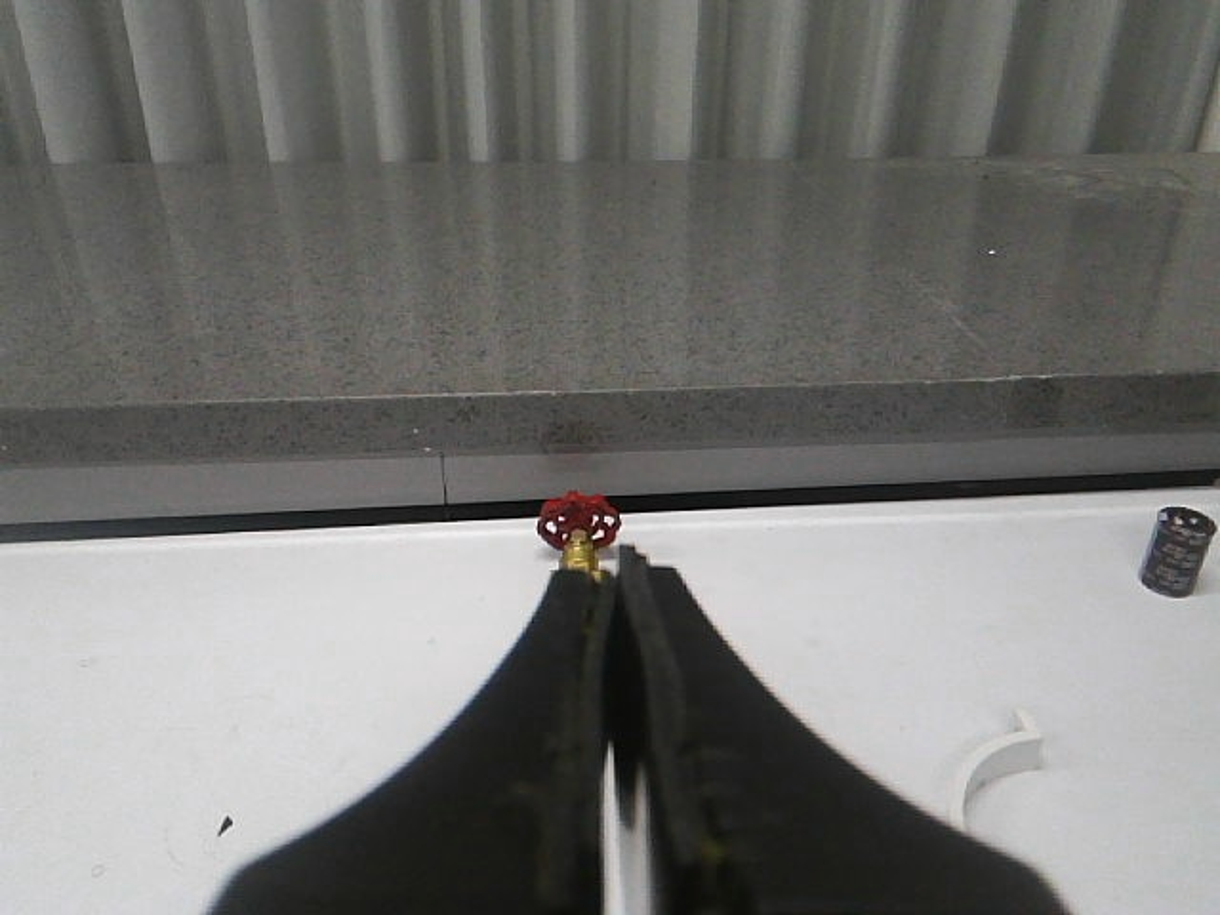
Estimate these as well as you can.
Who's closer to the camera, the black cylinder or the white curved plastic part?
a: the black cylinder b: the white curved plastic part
b
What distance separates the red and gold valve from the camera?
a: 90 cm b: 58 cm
b
